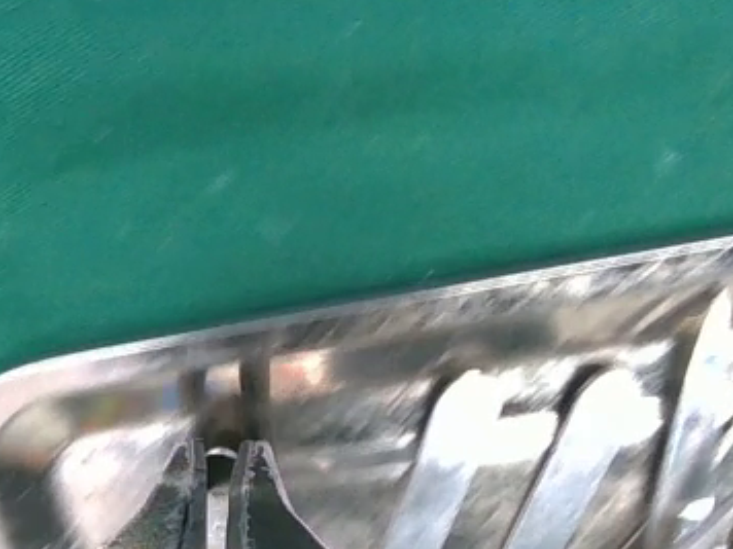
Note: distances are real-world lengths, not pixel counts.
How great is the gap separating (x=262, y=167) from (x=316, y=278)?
21mm

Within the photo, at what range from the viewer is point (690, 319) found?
0.467 ft

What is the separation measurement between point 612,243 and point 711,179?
17mm

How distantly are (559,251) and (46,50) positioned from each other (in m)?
0.088

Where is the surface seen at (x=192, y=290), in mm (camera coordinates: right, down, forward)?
(-30, 3, 135)

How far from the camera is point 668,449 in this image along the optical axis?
0.498 feet

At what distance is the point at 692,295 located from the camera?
0.461 ft

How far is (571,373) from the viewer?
0.477 ft

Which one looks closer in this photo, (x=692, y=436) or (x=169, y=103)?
(x=169, y=103)

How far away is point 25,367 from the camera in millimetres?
137

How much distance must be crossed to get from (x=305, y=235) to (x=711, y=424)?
0.081 metres

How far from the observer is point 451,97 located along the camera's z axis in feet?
0.414

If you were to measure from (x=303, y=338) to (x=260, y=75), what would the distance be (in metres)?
0.045

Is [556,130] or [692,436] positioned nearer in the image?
[556,130]

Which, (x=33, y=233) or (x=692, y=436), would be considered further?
(x=692, y=436)

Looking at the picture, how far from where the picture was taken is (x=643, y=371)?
0.478 feet

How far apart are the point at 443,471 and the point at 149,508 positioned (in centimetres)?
6.4

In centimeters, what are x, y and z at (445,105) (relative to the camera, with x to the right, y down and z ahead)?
(1.2, -2.6, 12.7)

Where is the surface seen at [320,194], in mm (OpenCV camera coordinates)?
(-8, -13, 130)

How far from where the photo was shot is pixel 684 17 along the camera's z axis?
0.124 meters

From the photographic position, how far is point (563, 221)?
135 mm
